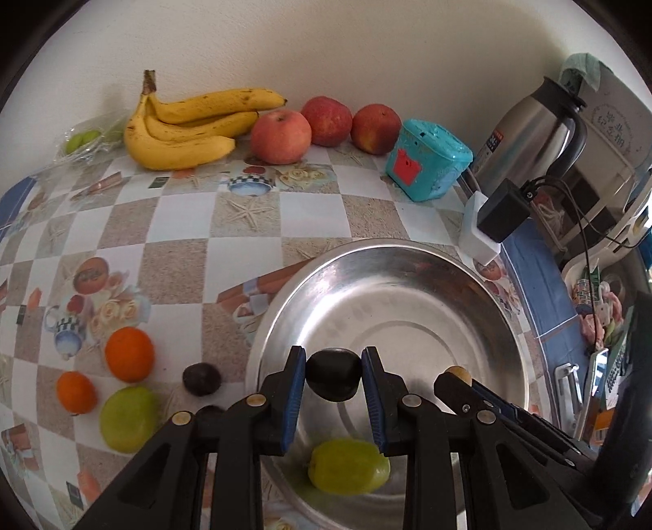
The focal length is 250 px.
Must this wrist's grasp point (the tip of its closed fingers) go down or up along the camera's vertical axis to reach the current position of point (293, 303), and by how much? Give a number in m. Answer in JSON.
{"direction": "up", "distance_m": 0.024}

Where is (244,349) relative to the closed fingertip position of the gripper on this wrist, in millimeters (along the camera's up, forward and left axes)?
(-10, 39, 62)

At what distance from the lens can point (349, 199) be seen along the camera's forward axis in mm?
263

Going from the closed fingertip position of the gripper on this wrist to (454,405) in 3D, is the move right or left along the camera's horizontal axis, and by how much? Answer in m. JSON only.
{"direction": "right", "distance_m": 0.076}

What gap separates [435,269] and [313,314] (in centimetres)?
11.7

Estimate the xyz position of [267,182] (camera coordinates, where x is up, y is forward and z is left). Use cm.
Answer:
(11.3, 24.9, 6.8)

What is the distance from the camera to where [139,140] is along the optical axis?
200mm

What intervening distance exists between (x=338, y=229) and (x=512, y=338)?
20.0 cm

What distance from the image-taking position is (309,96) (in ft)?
1.016

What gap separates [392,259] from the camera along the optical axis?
8.14 inches

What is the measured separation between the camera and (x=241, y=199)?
0.231 meters

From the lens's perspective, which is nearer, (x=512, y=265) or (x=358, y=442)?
(x=358, y=442)

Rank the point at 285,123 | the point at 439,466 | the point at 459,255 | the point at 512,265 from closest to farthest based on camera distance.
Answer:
the point at 439,466 → the point at 285,123 → the point at 459,255 → the point at 512,265

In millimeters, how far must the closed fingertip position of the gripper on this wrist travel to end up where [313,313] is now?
58

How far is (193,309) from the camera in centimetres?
17.3

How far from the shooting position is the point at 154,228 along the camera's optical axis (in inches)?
7.62

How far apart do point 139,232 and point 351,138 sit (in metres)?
0.306

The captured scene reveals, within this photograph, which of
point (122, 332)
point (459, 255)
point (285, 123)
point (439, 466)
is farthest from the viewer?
point (459, 255)

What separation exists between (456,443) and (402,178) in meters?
0.294

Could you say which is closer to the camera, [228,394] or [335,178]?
[228,394]

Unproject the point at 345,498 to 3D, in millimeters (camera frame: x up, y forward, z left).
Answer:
(-142, 124, -10)

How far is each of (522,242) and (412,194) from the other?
9.03 inches

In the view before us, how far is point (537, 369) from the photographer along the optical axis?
0.701 feet

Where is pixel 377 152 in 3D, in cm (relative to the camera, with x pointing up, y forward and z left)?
(19.5, 32.2, -6.9)

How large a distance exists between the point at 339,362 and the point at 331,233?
0.472 ft

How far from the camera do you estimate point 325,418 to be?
0.158 m

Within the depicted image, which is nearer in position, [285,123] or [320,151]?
[285,123]
